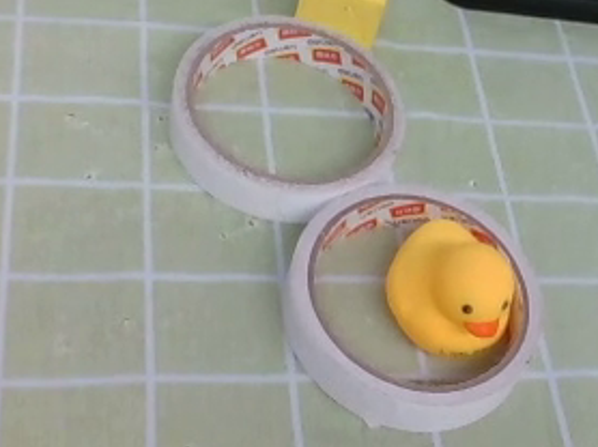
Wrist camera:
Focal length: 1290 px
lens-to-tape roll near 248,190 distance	48 cm
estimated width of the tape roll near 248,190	9 cm
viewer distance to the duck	45 cm
